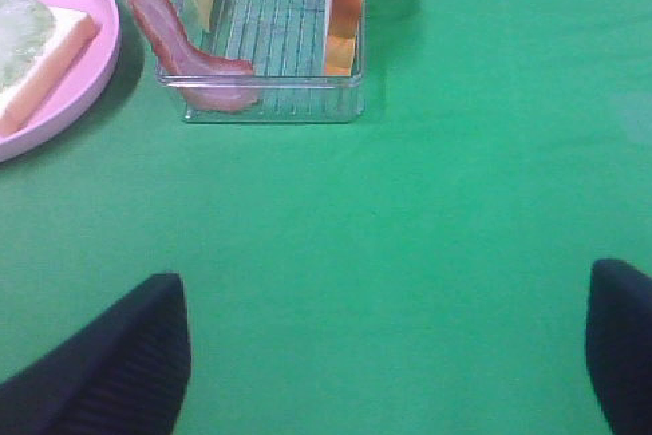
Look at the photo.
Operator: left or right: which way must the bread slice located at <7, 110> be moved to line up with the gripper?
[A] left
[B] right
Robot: B
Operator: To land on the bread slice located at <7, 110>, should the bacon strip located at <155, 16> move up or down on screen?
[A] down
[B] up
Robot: A
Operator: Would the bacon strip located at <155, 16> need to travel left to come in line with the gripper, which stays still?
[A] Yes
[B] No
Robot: B
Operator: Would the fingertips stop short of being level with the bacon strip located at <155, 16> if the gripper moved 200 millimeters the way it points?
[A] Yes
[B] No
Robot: A
